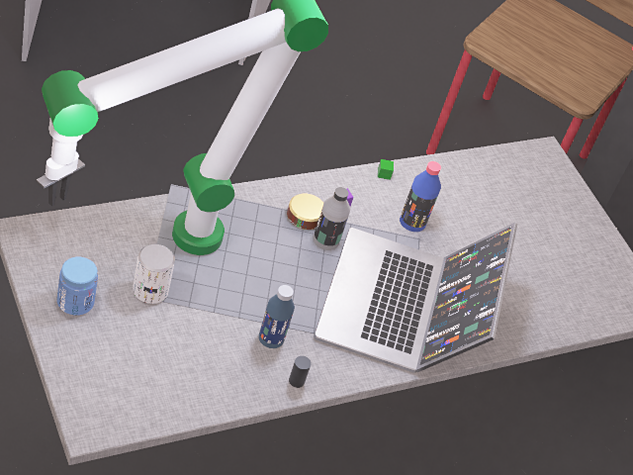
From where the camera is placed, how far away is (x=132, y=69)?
2.482 metres

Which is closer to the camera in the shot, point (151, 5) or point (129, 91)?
point (129, 91)

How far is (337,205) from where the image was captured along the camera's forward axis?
2899mm

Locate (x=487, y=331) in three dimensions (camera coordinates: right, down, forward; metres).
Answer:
(0.340, 0.186, 2.698)

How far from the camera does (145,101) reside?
419.8 cm

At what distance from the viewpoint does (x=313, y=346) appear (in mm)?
2800

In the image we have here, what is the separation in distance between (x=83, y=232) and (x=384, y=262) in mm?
655

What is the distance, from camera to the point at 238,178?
4060 mm

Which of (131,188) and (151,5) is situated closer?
(131,188)

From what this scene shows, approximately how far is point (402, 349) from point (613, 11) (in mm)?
1728

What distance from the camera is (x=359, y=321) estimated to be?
2.855 metres

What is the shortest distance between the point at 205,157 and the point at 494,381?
1.338m

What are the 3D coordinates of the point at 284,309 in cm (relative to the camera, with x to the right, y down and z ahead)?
(-6.4, 14.2, 269.2)

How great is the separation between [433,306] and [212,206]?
52.8 cm

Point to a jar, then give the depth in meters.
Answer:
[77, 286], 2.657 meters

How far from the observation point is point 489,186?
3.236 meters

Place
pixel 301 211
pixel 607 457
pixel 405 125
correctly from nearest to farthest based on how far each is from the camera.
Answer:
1. pixel 301 211
2. pixel 607 457
3. pixel 405 125

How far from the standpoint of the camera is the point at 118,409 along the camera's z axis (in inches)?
102.33
